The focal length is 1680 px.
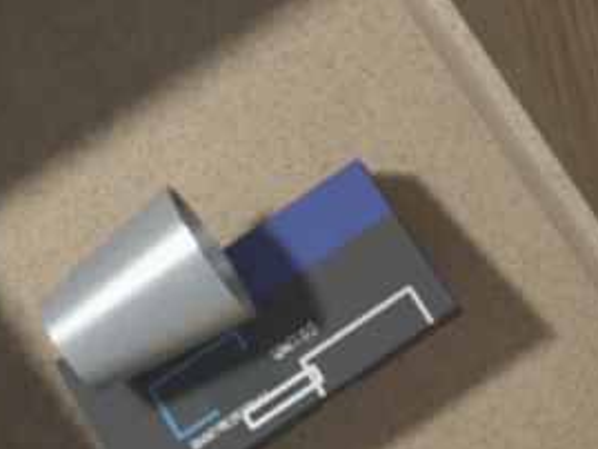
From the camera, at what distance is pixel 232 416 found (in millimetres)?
800

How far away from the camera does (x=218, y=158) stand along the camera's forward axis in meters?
0.845

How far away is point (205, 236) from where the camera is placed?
808 millimetres

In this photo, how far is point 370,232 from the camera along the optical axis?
0.800 meters

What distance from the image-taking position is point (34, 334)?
2.808 feet

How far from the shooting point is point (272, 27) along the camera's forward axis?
837mm

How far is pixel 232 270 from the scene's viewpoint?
806 mm

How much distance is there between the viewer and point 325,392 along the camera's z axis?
793mm
